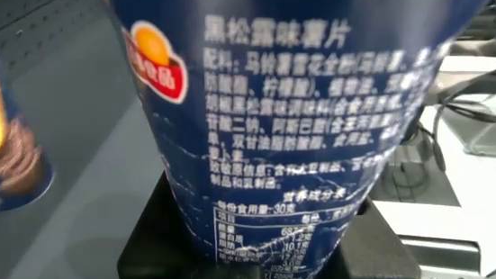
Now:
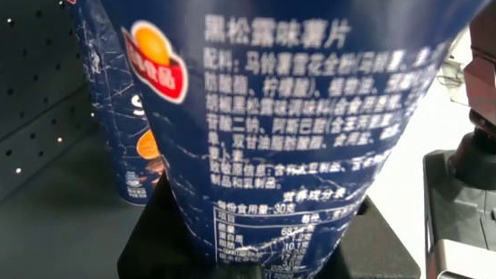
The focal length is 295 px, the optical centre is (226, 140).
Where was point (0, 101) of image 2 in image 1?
out of view
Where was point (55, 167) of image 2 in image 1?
out of view
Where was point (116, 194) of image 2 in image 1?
out of view
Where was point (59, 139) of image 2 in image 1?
out of view
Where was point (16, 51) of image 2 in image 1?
out of view
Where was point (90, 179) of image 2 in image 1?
out of view
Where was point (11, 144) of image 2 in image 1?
out of view
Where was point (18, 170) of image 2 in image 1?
out of view
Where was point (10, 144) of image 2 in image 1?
out of view
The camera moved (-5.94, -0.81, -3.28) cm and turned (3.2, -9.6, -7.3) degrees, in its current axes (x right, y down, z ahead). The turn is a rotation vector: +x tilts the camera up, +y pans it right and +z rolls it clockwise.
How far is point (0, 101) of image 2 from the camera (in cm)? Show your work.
Match in image 1: out of view, so can't triangulate
Depth ≈ 22.7 cm
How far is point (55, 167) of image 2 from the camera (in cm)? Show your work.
Match in image 1: out of view, so can't triangulate
Depth ≈ 29.3 cm
